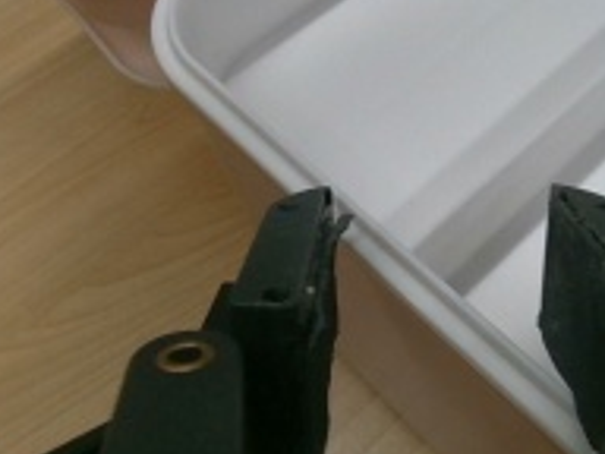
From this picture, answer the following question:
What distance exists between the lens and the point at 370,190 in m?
0.163

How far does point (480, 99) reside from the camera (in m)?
0.169

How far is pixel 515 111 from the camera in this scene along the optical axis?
0.167m

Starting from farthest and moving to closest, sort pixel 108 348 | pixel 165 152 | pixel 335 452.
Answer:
1. pixel 165 152
2. pixel 108 348
3. pixel 335 452

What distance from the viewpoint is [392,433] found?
0.717ft

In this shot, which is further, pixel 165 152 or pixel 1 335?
pixel 165 152

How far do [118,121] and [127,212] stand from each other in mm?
46

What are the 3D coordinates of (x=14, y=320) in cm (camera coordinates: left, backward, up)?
(10.3, -25.8, -3.3)

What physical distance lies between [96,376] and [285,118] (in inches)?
4.98

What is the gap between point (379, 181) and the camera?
163 millimetres

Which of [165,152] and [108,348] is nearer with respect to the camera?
[108,348]

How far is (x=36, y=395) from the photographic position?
0.243 meters

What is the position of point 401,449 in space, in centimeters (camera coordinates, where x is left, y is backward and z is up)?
(-3.2, -21.6, -7.0)

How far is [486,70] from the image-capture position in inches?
6.74

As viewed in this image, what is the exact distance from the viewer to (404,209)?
160 millimetres

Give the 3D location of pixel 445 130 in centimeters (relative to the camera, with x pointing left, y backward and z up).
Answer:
(-3.6, -16.6, 2.4)

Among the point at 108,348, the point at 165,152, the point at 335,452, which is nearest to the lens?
the point at 335,452

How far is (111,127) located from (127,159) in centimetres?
1.9

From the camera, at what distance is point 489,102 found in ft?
0.551

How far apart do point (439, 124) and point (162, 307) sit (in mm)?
131

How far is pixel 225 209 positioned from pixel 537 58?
13.7 cm

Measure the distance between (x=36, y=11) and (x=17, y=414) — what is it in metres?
0.193
